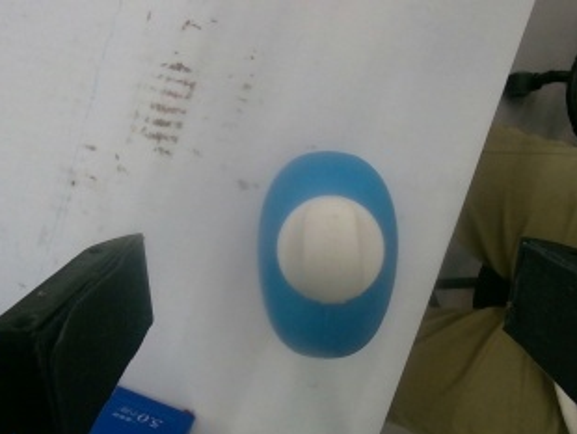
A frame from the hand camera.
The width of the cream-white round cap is 3.2 cm.
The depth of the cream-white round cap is 11.7 cm.
